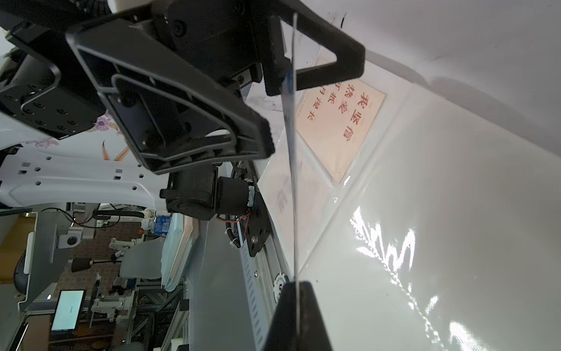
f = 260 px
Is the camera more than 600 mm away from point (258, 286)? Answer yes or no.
No.
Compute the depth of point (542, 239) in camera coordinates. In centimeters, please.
About 12 cm from the camera.
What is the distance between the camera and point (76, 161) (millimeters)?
361 mm or so.
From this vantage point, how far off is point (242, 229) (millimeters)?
Approximately 512 mm.
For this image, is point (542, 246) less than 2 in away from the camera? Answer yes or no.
No.
